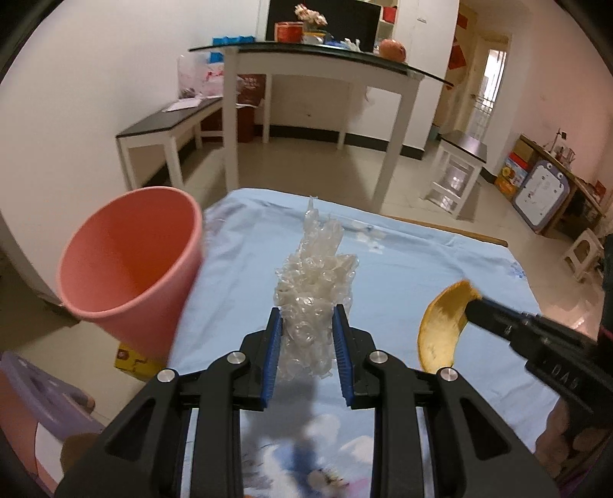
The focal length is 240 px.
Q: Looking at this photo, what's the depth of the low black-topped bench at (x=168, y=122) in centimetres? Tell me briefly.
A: Approximately 76.0 cm.
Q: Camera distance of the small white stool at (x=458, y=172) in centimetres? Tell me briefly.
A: Approximately 183.2 cm.
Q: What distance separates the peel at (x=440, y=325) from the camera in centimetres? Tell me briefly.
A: Looks like 14.3 cm.
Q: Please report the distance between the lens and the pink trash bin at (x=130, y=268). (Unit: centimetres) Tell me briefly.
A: Looks like 31.9 cm.
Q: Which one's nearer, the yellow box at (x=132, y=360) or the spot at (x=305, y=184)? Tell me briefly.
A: The yellow box at (x=132, y=360), it seems.
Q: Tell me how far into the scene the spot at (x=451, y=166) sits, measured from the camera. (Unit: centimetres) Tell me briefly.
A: It's about 188.0 cm away.
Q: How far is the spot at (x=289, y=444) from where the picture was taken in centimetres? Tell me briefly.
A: About 14.2 cm from the camera.
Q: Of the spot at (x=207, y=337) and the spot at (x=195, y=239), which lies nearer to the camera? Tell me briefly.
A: The spot at (x=207, y=337), I think.
